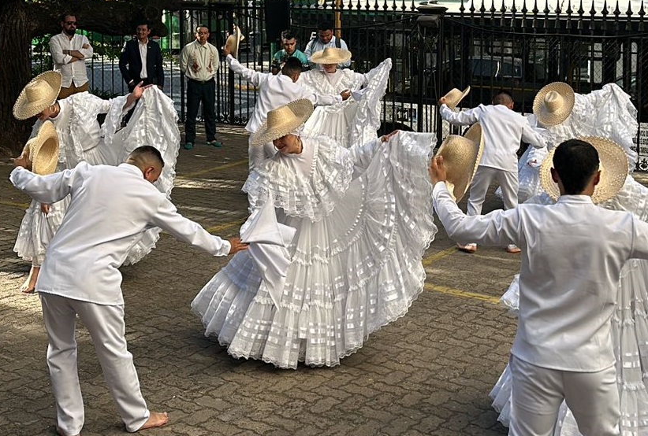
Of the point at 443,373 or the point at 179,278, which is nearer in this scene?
the point at 443,373

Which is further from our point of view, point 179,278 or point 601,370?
point 179,278

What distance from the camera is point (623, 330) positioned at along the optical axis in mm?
5764

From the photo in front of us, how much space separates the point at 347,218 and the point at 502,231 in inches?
111

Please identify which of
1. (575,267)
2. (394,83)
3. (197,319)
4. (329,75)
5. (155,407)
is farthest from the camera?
(394,83)

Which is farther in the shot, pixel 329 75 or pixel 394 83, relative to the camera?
pixel 394 83

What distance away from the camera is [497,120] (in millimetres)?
10564

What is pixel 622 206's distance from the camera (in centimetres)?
595

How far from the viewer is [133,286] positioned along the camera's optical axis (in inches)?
361

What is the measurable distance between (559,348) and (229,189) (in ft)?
30.1

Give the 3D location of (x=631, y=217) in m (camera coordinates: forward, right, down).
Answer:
(4.56, 1.28, 0.00)

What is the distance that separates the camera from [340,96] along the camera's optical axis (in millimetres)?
12409

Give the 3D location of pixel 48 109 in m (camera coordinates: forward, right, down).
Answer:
(9.14, -2.29, -0.91)

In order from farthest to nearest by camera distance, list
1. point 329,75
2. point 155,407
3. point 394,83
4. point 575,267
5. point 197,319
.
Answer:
point 394,83 > point 329,75 > point 197,319 > point 155,407 > point 575,267

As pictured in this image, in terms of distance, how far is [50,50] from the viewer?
1487cm

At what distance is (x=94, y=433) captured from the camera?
620cm

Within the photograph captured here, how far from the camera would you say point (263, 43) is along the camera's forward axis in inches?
788

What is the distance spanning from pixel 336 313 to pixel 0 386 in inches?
85.8

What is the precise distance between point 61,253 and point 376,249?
87.1 inches

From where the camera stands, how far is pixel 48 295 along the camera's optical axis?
5.81m

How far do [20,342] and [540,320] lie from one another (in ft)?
14.5

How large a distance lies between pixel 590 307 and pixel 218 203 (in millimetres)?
8393

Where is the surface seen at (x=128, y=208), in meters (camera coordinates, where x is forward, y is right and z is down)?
(5.75, -1.02, -0.05)
